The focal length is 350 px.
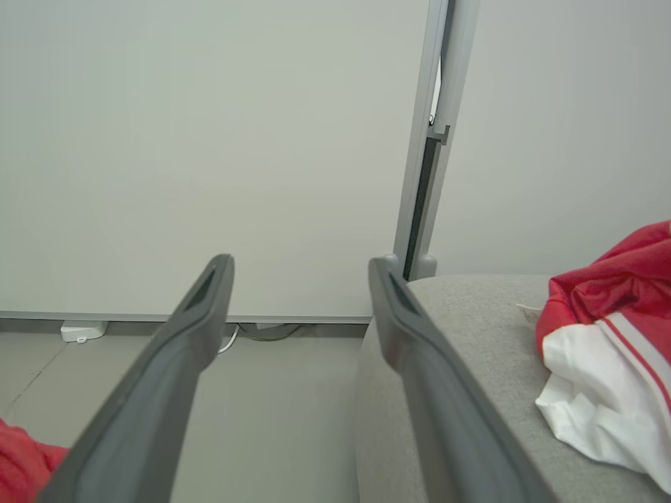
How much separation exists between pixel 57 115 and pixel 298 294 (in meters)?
0.559

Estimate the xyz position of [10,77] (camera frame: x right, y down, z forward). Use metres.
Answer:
(-0.544, -0.293, 0.502)

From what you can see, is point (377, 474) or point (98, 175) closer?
point (377, 474)

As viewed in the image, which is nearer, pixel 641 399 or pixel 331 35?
pixel 641 399

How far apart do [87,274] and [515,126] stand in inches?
34.97

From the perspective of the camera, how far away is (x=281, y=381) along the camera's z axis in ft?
2.311

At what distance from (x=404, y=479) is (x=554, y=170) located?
2.044 ft

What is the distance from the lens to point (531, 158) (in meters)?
0.650

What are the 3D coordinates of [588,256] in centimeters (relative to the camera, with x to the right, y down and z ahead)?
(53.4, 1.0, 76.0)

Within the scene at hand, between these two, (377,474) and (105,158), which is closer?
(377,474)

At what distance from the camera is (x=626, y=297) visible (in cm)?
26.6

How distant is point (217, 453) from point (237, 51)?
2.174 feet

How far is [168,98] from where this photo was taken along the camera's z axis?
546mm

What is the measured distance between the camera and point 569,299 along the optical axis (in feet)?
0.999

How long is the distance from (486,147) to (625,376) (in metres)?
0.487

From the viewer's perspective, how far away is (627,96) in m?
0.610

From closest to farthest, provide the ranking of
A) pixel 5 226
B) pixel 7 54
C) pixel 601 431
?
1. pixel 601 431
2. pixel 7 54
3. pixel 5 226

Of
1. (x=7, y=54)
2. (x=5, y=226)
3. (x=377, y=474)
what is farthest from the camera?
(x=5, y=226)

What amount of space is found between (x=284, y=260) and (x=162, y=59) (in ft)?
1.366

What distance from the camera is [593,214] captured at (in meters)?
0.714

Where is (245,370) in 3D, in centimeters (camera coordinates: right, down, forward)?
(-19.5, 25.8, 72.3)

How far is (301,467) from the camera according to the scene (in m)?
0.553

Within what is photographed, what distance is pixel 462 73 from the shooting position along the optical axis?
575mm
